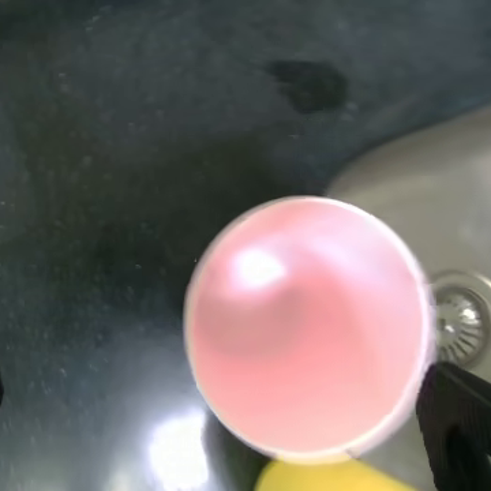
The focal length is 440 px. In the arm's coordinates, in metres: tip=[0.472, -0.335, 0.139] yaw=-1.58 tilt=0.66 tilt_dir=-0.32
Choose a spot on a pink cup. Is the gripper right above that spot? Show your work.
Pink cup: at (308, 325)
Where the gripper would land: (147, 360)
Error right in the image ≈ 0.045 m
Error up in the image ≈ 0.018 m
Image right, in the arm's axes = (cos(yaw), sin(yaw)) = (cos(-1.58), sin(-1.58)) = (-0.009, -1.000)
Image up, in the arm's axes = (-sin(yaw), cos(yaw)) = (1.000, -0.009)
Move = error right * image right + error up * image up = 0.045 * (-0.009, -1.000) + 0.018 * (1.000, -0.009) = (0.018, -0.045) m
New position = tip + move = (0.472, -0.335) + (0.018, -0.045) = (0.490, -0.380) m
Distance to move = sqrt(0.018^2 + (-0.045)^2) = 0.048 m
Lined up (within 0.02 m)? 0.048 >= 0.02, so no
